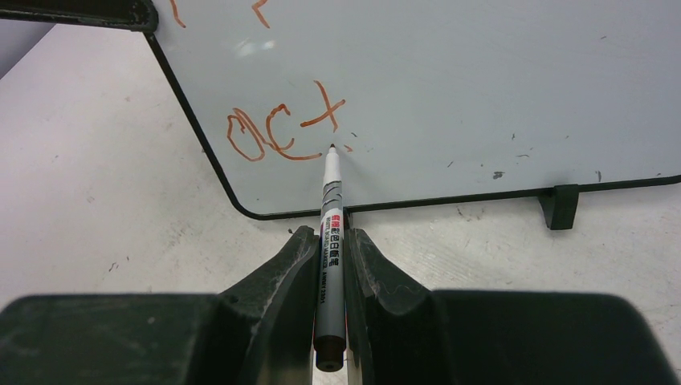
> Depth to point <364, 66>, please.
Somewhere near 0.184 m.
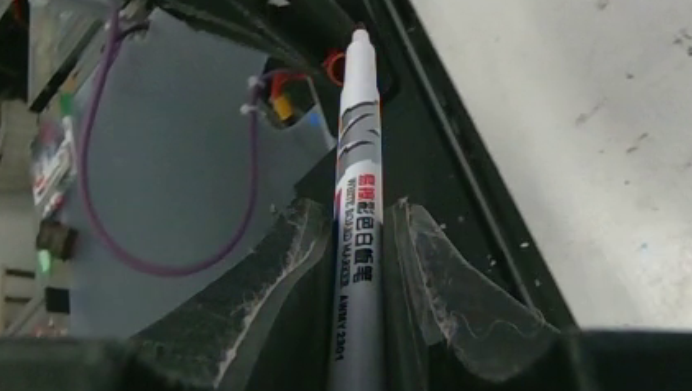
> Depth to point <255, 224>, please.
Somewhere near 0.598 m.
